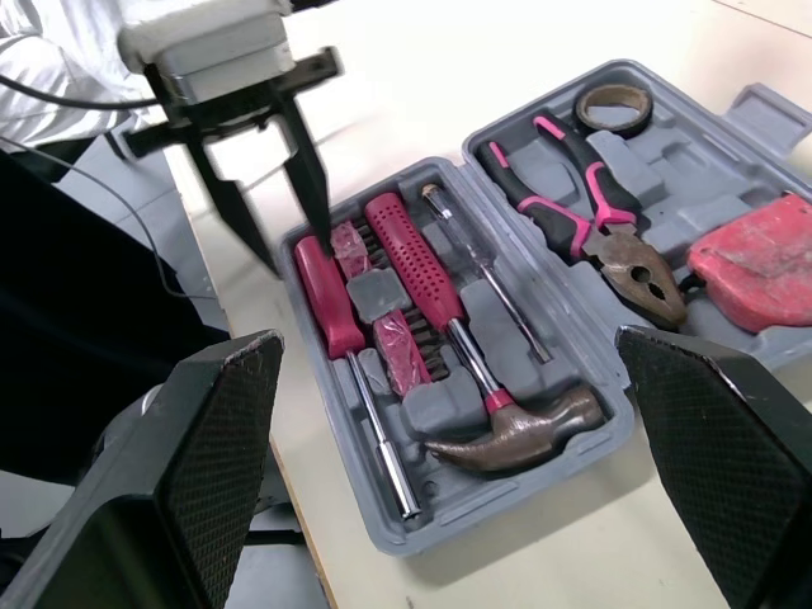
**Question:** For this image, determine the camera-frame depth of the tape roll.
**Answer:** about 29.8 centimetres

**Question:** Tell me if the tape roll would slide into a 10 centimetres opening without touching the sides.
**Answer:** yep

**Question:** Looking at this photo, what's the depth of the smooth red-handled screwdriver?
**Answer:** about 27.0 centimetres

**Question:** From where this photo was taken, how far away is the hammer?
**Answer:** about 21.0 centimetres

